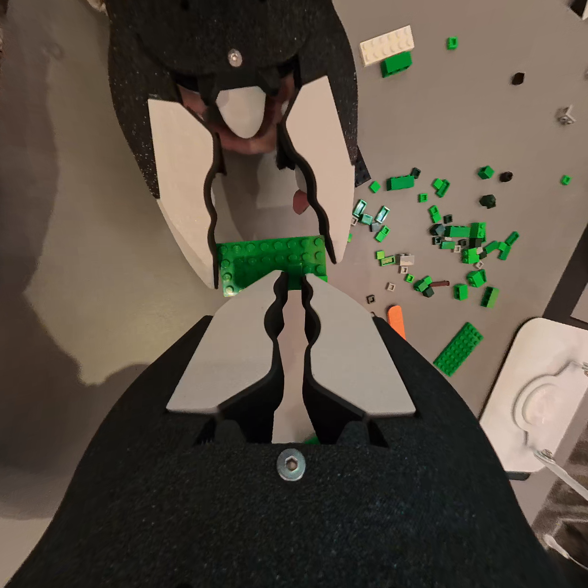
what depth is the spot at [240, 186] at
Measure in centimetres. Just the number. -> 21.3
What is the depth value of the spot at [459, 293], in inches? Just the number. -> 10.8
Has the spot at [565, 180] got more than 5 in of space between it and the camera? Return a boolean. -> True
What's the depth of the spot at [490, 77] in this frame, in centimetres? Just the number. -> 23.7
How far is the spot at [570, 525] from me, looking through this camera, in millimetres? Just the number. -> 1814
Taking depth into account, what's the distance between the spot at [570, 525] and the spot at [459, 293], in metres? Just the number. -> 2.949
